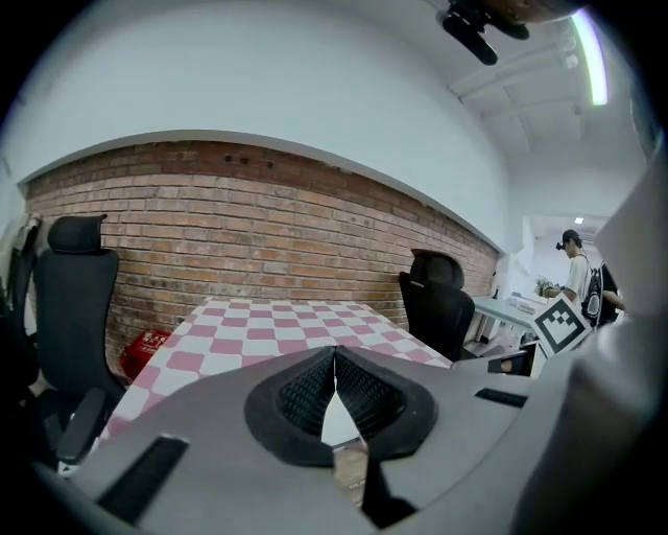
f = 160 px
- Find the difference in distance from the camera, the surface at x=254, y=234 versus the surface at x=401, y=366.
[A] 28 cm
[B] 40 cm
[C] 57 cm
- C
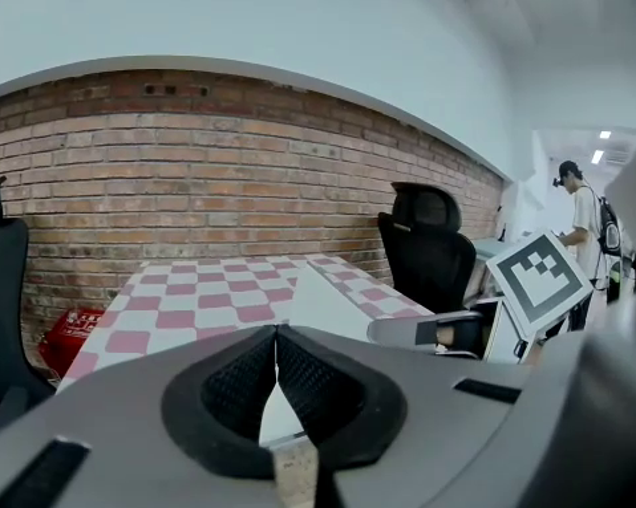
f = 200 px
- Find the difference in distance from the camera, the surface at x=356, y=265 versus the surface at x=203, y=74.
[A] 259 cm
[B] 125 cm
[C] 60 cm
- C
